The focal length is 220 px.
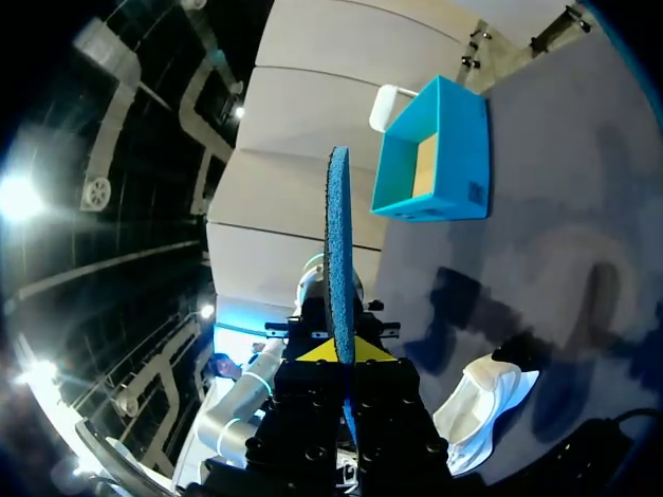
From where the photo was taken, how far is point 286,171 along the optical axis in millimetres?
1771

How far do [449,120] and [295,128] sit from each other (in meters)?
1.66

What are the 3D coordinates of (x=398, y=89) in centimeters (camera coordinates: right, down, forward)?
(52.1, -133.1, 144.3)

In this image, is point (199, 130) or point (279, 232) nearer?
point (279, 232)

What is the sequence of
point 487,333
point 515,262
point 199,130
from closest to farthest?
1. point 515,262
2. point 487,333
3. point 199,130

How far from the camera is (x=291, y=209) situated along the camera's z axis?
169.1 cm

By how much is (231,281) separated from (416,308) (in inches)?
68.70

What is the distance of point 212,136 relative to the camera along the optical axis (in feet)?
14.36

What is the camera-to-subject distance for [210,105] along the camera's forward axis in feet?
12.35

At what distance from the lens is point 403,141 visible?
2.266ft

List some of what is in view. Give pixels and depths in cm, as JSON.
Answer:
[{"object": "shoe", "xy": [481, 409], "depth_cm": 22.4}, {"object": "teal box", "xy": [439, 154], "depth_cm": 33.7}, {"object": "insole", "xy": [338, 239], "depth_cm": 8.1}]

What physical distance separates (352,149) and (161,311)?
15.867 feet

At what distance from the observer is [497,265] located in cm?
31.9

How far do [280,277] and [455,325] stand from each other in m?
1.60

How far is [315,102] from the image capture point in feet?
5.24

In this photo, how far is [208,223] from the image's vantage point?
1.55 m

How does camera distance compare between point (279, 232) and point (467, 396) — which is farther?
point (279, 232)

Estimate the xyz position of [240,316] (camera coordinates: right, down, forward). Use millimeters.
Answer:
(-889, 649, 1961)
